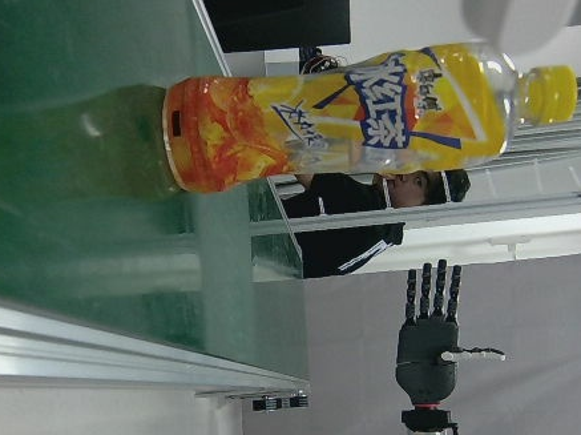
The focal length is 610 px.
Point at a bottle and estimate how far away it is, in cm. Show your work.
Position in the image: (438, 107)
Opposite edges: (365, 61), (377, 172)
Size in the image = sqrt((377 - 365)**2 + (172 - 61)**2) = 112 px
Actual size ~ 5.9 cm
Distance = focal length * actual size / size in the image = 610 * 5.9 / 112 = 32.1 cm
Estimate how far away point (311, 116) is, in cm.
32.5
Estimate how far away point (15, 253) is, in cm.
17.1
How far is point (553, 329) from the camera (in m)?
1.45
